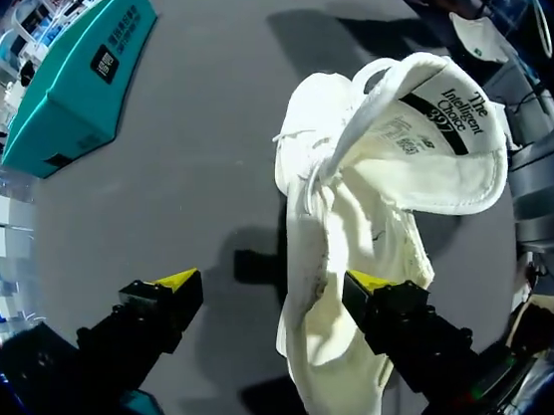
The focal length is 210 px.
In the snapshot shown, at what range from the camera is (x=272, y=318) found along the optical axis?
190 mm

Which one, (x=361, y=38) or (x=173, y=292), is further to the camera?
(x=361, y=38)

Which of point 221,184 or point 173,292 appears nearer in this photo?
point 173,292

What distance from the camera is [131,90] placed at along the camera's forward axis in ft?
0.811

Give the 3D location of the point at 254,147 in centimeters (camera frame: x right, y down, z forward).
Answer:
(-2.4, -6.3, 21.6)

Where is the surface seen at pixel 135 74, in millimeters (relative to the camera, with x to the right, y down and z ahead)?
(-254, -231, 253)

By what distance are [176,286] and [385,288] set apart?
0.310 ft

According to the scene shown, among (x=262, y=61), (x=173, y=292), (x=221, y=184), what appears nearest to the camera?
(x=173, y=292)

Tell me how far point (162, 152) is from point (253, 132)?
115mm

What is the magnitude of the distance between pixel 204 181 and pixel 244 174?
1.74 inches

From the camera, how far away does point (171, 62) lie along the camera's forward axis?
248mm

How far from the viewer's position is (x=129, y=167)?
225 mm

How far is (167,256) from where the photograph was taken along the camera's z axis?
206mm

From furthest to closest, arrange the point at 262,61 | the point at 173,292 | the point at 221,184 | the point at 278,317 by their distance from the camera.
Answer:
the point at 262,61 > the point at 221,184 > the point at 278,317 > the point at 173,292

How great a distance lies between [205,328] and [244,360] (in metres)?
0.056

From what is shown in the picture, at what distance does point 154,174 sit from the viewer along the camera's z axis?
8.68 inches

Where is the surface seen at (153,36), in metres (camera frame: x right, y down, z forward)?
(-0.260, -0.349, 0.269)

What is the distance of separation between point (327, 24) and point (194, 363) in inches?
20.55

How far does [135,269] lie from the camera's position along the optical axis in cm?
20.7

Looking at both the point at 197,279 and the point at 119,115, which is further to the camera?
the point at 119,115

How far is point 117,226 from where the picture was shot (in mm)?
216

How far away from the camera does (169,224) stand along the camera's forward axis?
21.1 cm

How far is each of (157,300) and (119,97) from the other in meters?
0.335
